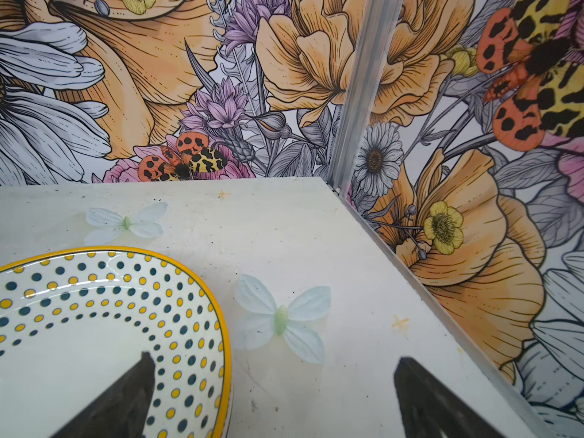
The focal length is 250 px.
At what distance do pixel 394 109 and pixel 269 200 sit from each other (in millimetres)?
244

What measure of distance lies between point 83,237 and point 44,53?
0.227m

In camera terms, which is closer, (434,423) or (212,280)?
(434,423)

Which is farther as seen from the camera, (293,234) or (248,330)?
(293,234)

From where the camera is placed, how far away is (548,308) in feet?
0.796

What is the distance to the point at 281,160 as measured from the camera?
0.507 m

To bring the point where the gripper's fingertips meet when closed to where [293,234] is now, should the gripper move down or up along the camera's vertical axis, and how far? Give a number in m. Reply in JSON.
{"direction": "up", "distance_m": 0.033}

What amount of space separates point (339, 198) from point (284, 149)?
0.146 meters

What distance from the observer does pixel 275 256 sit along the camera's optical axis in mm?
318

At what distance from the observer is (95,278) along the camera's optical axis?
7.75 inches

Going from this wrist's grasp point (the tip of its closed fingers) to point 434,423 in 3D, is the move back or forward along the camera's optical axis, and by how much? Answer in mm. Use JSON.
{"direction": "back", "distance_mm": 19}

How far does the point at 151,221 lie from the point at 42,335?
185mm

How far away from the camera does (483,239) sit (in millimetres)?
294

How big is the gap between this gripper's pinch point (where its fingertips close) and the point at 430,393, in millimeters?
51

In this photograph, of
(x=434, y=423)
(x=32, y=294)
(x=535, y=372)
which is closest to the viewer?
(x=434, y=423)

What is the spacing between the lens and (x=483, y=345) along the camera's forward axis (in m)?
0.296

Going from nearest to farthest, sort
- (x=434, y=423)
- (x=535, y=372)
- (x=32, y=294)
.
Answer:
(x=434, y=423)
(x=32, y=294)
(x=535, y=372)

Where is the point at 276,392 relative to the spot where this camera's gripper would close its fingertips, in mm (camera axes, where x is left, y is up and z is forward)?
(7, -76, 98)

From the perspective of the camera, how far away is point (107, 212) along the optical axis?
13.10 inches

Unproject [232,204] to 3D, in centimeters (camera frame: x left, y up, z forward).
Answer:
(9.9, 2.2, 39.7)

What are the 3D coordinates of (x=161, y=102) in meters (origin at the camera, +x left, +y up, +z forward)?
(0.205, 0.169, 0.376)

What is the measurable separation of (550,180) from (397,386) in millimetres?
259

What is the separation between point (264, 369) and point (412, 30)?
1.480ft

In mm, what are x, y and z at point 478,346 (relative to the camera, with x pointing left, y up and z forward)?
(-221, -141, 302)

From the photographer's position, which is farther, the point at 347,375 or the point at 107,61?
the point at 107,61

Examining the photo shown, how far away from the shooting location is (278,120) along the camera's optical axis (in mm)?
460

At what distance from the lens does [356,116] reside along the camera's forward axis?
470 millimetres
